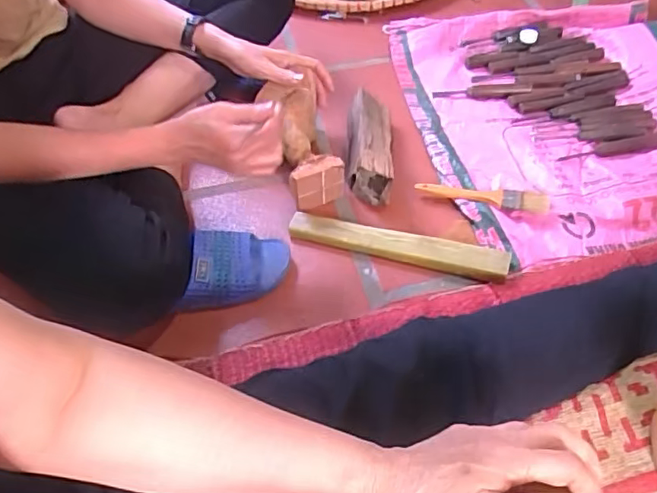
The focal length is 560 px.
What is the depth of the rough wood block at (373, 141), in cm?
79.9
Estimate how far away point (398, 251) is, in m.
0.698
